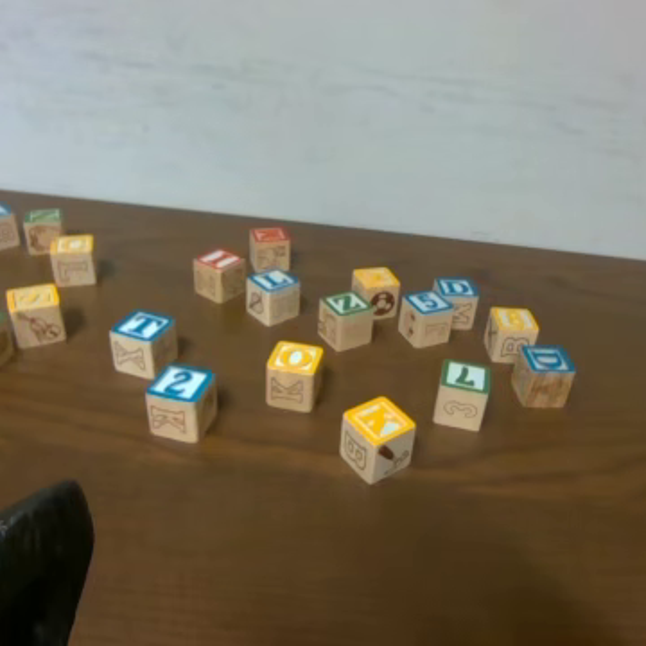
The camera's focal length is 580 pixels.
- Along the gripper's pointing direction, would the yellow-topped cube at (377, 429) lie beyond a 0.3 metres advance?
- no
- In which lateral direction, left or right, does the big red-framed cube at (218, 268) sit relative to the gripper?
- Should be left.
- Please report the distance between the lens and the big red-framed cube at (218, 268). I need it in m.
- Looks like 0.447 metres.
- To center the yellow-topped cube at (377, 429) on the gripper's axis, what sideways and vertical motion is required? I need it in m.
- Shift 0.002 metres left and 0.110 metres down.
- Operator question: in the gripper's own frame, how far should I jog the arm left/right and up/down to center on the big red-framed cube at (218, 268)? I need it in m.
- It's 0.126 metres left and 0.078 metres down.
